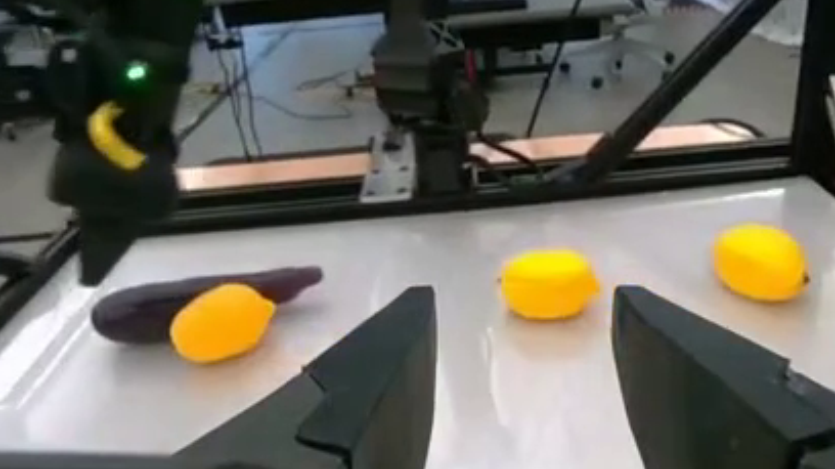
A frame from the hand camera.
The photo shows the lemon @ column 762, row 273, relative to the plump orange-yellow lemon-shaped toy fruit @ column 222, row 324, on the right.
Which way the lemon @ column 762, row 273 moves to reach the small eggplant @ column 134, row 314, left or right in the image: left.
